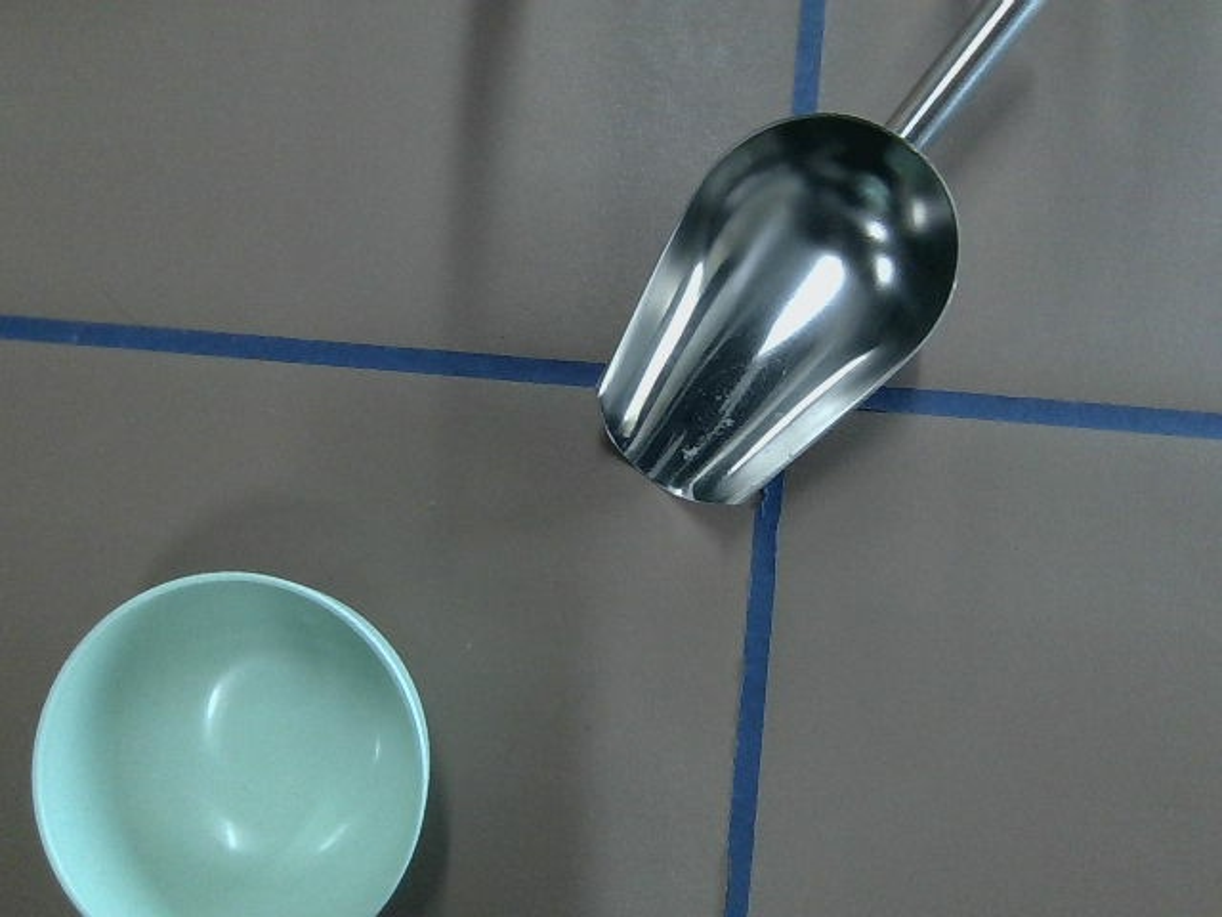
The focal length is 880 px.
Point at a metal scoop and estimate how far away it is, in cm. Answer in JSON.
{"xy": [783, 306], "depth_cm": 32.4}
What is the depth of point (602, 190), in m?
0.35
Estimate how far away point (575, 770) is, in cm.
34.6
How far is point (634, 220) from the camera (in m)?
0.35
